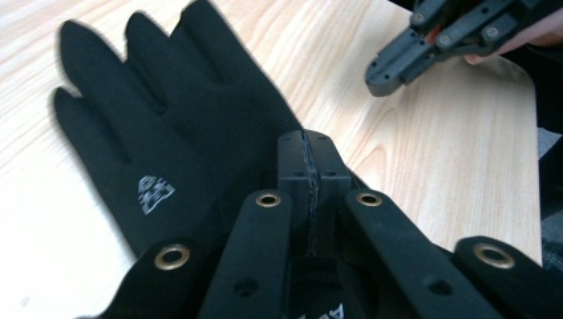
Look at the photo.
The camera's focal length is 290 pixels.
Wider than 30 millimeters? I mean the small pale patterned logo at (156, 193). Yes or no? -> No
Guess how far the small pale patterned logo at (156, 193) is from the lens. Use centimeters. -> 13.8
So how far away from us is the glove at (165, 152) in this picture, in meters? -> 0.155
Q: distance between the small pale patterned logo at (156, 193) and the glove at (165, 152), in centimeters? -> 2.6
